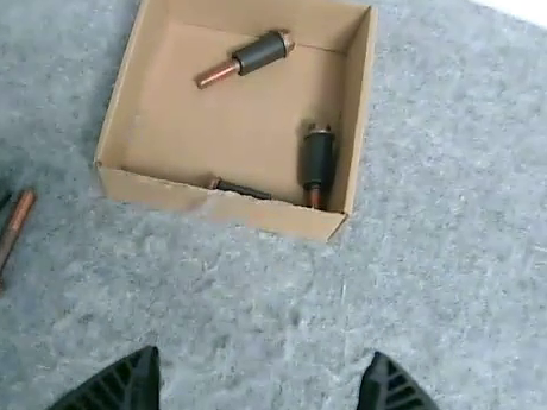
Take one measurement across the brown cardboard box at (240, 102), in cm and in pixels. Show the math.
Actual size: about 15.1 cm
Endpoints: (117, 78), (364, 127)
Size in the image = sqrt((364 - 117)^2 + (127 - 78)^2) = 252 px
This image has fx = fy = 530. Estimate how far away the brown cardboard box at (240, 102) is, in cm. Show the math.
Distance from the camera = focal length * actual size / size in the image = 530 * 15.1 / 252 = 31.8 cm
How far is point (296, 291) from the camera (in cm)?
34.1
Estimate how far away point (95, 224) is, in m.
0.35
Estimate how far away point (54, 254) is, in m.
0.34
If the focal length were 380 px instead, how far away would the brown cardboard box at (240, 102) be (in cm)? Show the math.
Distance from the camera = focal length * actual size / size in the image = 380 * 15.1 / 252 = 22.8 cm
